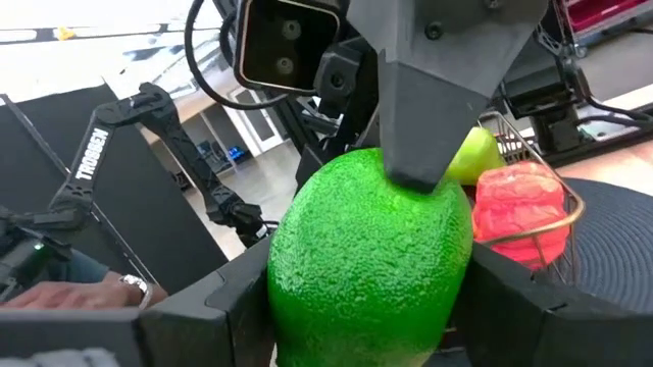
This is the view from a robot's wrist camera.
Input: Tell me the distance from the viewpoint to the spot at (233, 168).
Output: roughly 517.3 cm
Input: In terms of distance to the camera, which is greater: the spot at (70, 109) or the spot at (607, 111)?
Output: the spot at (70, 109)
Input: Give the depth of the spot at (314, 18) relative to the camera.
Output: roughly 15.3 cm
